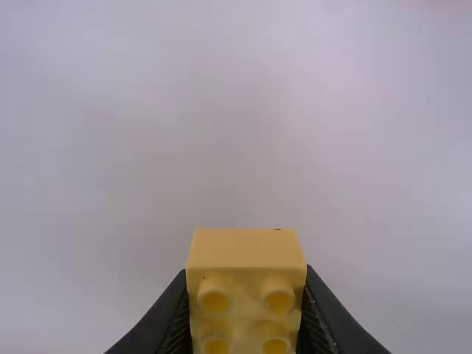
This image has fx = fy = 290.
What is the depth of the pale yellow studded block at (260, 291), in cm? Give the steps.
True size: about 3.1 cm
Opposite edges: (188, 291), (302, 291)
Size in the image = 302 - 188 = 114 px
Distance from the camera = focal length * true size / size in the image = 290 * 3.1 / 114 = 7.9 cm
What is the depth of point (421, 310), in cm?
18.9
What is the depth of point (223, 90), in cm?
15.8
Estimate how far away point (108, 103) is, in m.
0.165
